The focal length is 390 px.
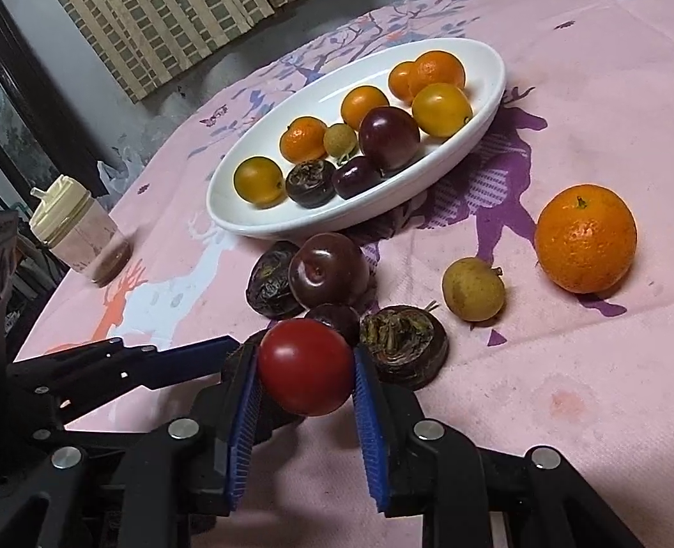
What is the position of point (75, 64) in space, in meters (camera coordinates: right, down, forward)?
(-1.074, -0.865, 1.192)

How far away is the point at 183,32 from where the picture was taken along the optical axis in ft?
3.56

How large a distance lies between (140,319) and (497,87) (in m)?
0.31

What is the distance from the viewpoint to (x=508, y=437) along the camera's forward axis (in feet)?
0.38

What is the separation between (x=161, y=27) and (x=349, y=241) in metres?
1.32

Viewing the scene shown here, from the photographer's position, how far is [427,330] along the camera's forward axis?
0.483 ft

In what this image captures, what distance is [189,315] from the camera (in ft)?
0.86

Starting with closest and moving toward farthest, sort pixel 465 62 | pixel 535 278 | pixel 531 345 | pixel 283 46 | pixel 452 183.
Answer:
pixel 531 345 < pixel 535 278 < pixel 452 183 < pixel 465 62 < pixel 283 46

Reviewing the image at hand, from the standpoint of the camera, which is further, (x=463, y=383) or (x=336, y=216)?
(x=336, y=216)

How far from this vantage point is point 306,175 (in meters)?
0.26

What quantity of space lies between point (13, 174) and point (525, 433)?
2169mm

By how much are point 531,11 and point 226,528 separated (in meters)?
0.54

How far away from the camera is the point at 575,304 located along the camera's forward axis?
138mm

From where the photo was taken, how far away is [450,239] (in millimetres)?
195

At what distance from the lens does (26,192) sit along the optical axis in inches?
58.81

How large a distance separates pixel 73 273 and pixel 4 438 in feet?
1.60

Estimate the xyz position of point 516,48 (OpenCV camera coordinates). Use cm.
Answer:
(17.5, -20.9, 30.0)

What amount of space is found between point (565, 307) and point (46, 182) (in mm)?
1982

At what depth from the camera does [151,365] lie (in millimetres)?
174

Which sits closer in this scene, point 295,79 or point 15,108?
point 295,79

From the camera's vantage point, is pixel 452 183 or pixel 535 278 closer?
pixel 535 278

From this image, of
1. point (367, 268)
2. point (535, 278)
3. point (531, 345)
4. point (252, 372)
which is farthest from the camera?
point (367, 268)

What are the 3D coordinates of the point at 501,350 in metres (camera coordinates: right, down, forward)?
(0.063, 0.030, 0.141)
